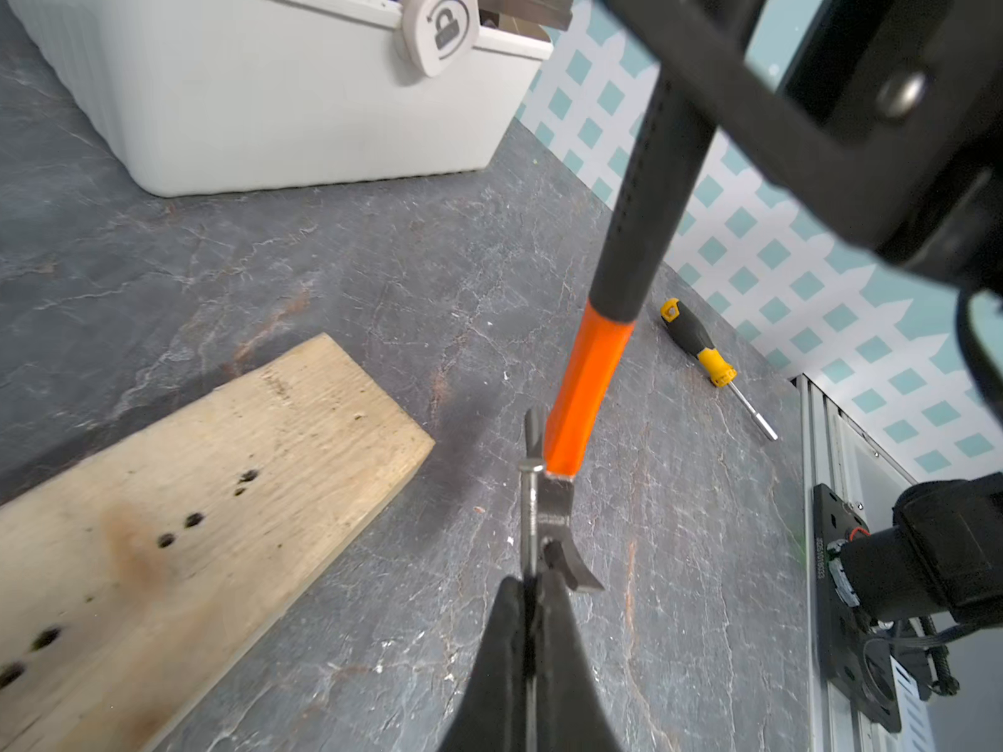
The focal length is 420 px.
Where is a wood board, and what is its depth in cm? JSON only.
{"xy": [295, 450], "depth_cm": 17.8}
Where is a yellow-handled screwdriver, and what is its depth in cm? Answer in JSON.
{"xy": [684, 327], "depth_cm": 46.9}
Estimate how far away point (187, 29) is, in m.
0.187
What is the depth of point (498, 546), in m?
0.243
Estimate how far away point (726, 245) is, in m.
0.599
